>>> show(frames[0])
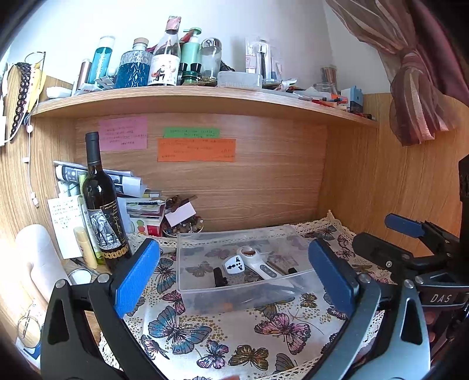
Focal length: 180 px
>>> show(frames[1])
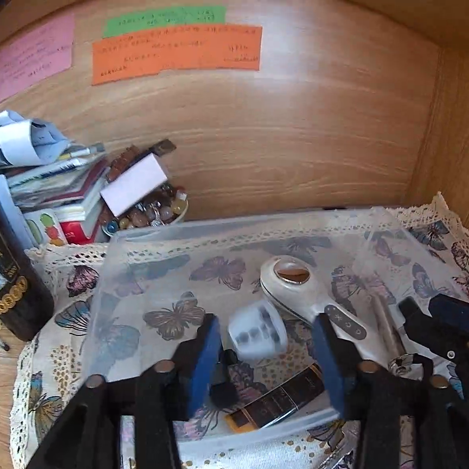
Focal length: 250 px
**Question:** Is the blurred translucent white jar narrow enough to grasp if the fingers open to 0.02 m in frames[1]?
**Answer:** No

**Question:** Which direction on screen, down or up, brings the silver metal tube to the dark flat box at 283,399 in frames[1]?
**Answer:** down

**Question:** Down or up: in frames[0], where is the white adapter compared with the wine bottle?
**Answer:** down

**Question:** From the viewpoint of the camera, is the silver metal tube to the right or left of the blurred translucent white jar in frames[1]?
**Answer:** right

